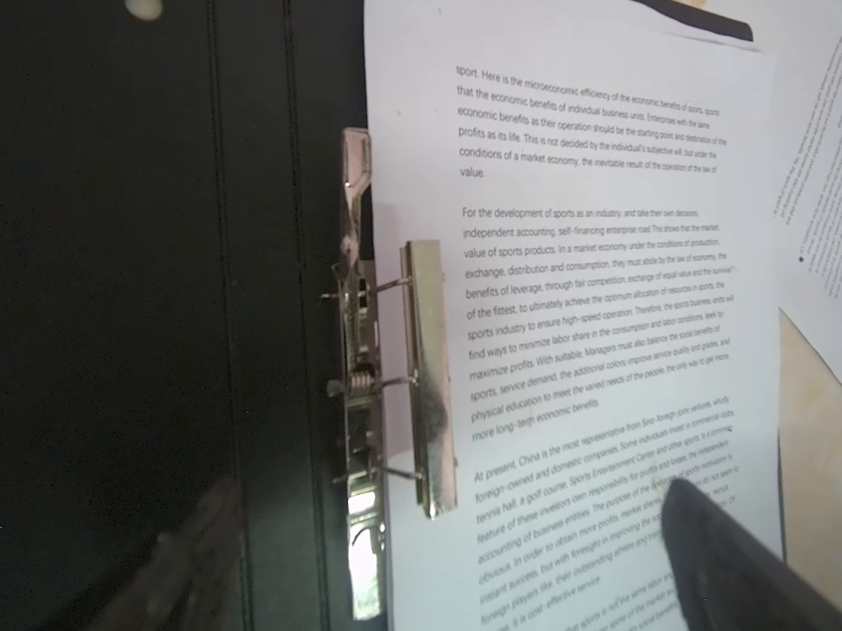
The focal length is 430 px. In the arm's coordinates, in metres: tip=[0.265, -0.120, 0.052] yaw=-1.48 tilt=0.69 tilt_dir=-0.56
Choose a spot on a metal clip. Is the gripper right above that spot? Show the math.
Metal clip: at (427, 379)
Going straight down, the gripper lands at: (400, 463)
Error right in the picture ~ 0.005 m
Error up in the picture ~ 0.021 m
Picture right, in the arm's axes = (cos(yaw), sin(yaw)) = (cos(-1.48), sin(-1.48)) = (0.091, -0.996)
Picture up, in the arm's axes = (-sin(yaw), cos(yaw)) = (0.996, 0.091)
Move = error right * picture right + error up * picture up = 0.005 * (0.091, -0.996) + 0.021 * (0.996, 0.091) = (0.021, -0.003) m
Target = tip + move = (0.265, -0.120) + (0.021, -0.003) = (0.286, -0.123) m
Length of the move = sqrt(0.021**2 + (-0.003)**2) = 0.021 m
Lined up (within 0.02 m)? 0.021 >= 0.02, so no
